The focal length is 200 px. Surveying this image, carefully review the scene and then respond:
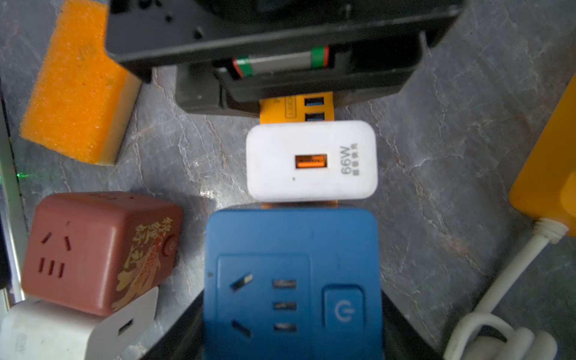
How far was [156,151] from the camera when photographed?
0.167 m

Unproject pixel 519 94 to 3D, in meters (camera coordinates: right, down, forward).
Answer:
(0.166, -0.055, 0.145)

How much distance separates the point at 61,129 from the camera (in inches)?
6.16

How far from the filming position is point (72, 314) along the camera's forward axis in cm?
11.6

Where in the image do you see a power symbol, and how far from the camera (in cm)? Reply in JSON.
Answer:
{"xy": [342, 308], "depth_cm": 6.2}

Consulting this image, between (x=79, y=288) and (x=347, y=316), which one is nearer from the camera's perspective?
(x=347, y=316)

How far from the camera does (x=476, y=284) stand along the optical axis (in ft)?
0.470

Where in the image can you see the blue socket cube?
(291, 236)

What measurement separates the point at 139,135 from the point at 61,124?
0.054 meters

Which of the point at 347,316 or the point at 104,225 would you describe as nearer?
the point at 347,316

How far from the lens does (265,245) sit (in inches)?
2.59

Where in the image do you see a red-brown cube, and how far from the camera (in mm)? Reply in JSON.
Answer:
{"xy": [100, 253], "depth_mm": 110}

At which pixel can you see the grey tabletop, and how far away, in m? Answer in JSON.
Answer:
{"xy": [436, 156], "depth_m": 0.148}

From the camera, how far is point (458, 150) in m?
0.147

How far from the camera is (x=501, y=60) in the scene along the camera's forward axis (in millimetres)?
147

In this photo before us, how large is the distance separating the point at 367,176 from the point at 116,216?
0.432 feet

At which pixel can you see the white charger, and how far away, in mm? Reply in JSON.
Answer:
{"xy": [312, 160], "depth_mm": 78}

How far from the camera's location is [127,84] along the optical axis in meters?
0.160

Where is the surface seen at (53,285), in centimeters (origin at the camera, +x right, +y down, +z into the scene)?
(-13.1, 5.7, 11.2)

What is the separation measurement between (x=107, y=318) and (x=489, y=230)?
25.6 cm

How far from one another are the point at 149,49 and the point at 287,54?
4.0 centimetres

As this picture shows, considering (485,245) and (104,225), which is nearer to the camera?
(104,225)
